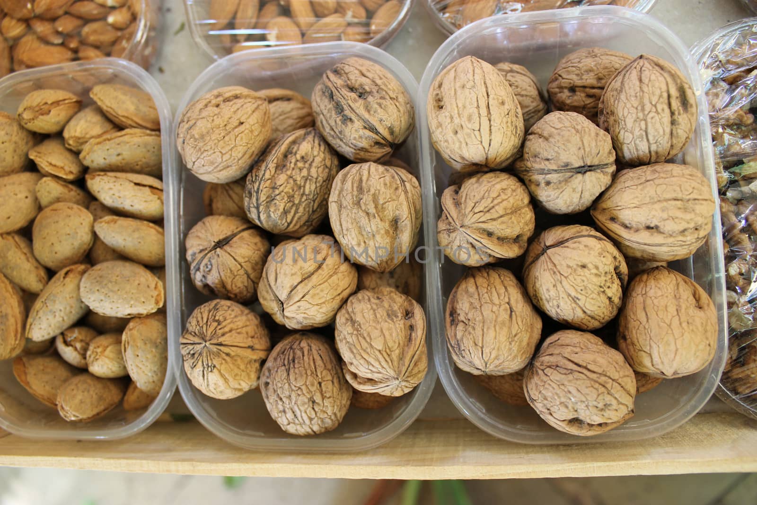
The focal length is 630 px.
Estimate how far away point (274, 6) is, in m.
0.306
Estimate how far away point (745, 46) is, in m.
0.259
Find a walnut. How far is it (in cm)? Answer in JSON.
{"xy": [656, 211], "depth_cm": 20.9}
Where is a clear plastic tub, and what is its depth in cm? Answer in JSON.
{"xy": [702, 267], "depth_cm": 23.4}
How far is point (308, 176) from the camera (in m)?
0.238
